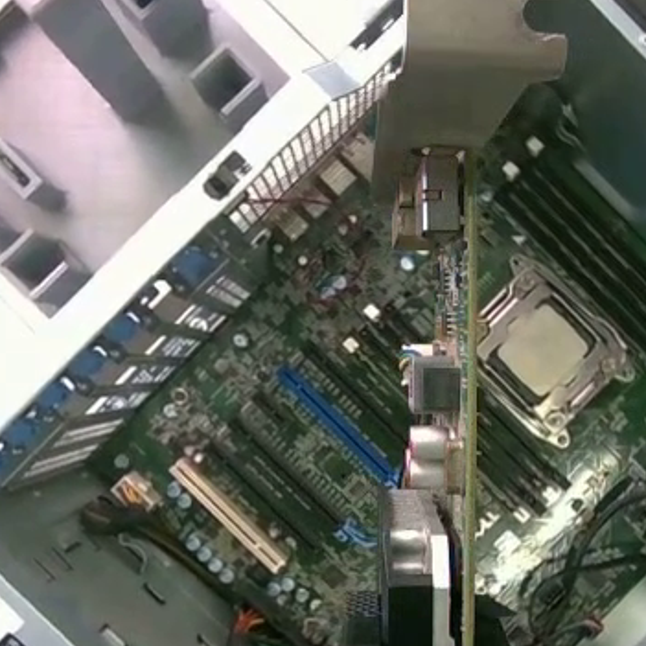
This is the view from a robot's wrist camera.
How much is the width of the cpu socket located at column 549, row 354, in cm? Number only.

8.3

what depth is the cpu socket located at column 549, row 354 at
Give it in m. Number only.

0.427

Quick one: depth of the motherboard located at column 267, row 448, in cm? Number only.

42.8

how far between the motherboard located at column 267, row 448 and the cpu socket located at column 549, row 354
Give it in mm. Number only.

175

